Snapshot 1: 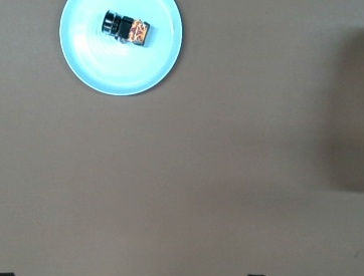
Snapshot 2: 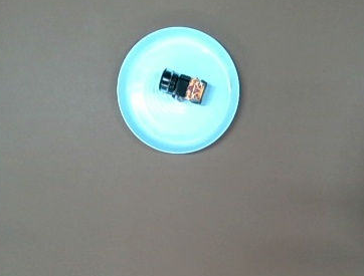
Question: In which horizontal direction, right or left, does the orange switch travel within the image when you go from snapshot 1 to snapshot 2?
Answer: right

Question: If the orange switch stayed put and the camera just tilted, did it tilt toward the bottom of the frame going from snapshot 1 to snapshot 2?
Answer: no

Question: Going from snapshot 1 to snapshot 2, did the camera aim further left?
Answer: yes

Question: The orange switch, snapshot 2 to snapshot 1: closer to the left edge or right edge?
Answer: left edge

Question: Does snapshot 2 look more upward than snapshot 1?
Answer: yes

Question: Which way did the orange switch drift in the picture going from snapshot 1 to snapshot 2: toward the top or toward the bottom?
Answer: toward the bottom

